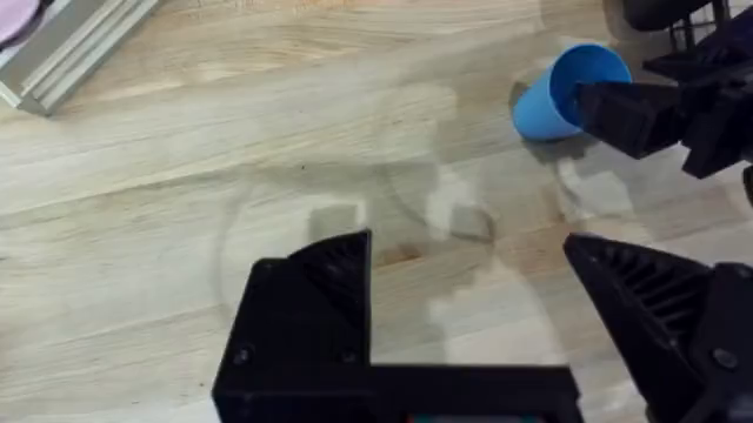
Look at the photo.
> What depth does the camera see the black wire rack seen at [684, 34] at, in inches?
19.0
